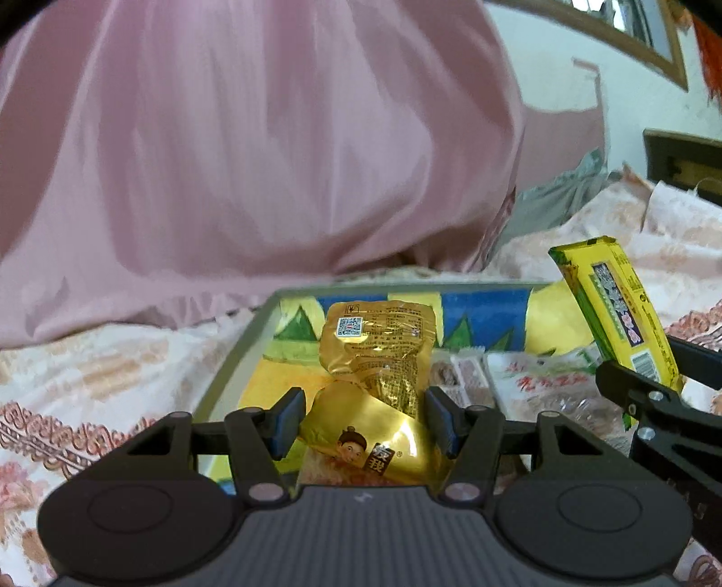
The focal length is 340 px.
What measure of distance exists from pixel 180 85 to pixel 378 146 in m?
0.288

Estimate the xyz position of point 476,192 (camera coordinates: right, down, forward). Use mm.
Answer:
(141, -154, 388)

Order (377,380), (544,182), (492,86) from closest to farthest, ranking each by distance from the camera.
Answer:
(377,380), (492,86), (544,182)

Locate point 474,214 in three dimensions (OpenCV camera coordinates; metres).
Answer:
(0.145, -0.132, 0.417)

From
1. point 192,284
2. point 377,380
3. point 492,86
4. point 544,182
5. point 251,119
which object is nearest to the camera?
point 377,380

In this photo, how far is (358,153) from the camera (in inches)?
16.17

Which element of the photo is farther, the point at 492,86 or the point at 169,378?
the point at 492,86

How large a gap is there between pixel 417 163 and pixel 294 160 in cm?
16.4

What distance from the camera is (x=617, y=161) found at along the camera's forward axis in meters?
0.592

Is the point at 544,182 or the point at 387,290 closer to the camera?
the point at 387,290

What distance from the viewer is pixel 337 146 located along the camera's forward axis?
0.403 metres

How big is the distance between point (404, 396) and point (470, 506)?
83mm

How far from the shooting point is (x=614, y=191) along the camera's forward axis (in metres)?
0.413

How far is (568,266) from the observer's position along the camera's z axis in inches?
6.10

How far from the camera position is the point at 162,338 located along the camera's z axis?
1.019 feet

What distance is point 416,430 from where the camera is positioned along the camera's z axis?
0.400ft

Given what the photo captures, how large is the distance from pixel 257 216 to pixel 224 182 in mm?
68

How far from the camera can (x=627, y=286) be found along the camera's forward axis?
0.143m

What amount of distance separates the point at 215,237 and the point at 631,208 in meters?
0.618

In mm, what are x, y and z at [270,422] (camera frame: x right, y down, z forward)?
(-31, 36, 102)

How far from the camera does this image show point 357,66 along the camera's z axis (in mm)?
361

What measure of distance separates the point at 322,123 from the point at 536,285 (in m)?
0.328

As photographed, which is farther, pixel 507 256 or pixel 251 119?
pixel 507 256
